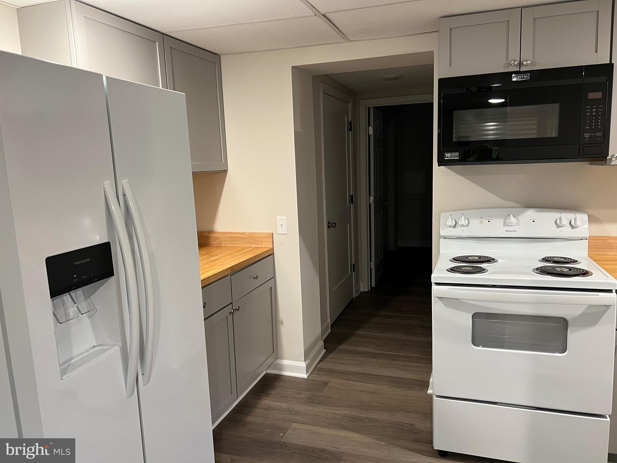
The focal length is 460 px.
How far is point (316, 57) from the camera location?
9.45ft

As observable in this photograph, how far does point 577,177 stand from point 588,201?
151mm

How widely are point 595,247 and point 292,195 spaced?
1.80 m

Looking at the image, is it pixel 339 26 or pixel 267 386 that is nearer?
pixel 339 26

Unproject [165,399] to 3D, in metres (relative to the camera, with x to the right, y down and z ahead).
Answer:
(-0.53, 0.63, 1.70)

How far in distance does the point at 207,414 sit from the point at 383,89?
3584 mm

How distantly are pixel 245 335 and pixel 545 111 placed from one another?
81.2 inches

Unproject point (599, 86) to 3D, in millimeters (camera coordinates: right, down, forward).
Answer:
(1404, -702, 2211)

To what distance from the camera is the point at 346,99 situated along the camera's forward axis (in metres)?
4.36

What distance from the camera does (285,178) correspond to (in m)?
3.04

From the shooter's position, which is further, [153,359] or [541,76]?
[541,76]

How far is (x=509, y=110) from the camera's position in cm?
234

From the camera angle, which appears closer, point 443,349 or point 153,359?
point 153,359

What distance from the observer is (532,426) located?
2131 millimetres

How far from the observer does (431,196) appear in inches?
295

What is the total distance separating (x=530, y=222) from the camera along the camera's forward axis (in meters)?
2.53

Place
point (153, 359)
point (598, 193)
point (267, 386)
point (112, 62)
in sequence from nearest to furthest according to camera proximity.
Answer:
point (153, 359), point (112, 62), point (598, 193), point (267, 386)

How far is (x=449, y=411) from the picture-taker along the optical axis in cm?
225

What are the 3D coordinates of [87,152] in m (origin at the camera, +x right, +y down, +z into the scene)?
(-0.65, -0.23, 1.34)

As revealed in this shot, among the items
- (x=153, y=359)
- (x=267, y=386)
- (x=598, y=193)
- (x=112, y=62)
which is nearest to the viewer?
(x=153, y=359)

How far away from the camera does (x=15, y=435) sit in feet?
3.80

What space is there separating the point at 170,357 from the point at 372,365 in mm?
1955

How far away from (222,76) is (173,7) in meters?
1.03
